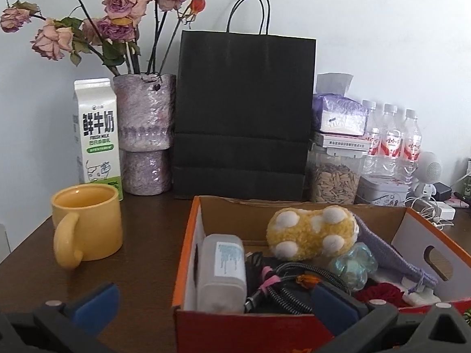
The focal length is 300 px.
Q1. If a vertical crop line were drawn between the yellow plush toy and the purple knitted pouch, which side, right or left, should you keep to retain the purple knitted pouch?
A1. right

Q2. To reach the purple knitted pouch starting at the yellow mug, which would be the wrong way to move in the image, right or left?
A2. left

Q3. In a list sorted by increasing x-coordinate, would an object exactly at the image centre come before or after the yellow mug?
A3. after

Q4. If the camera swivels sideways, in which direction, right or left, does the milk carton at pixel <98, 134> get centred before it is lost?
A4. left

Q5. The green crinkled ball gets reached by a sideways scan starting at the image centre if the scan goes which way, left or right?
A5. right

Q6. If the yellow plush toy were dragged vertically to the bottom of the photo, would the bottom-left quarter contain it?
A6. no

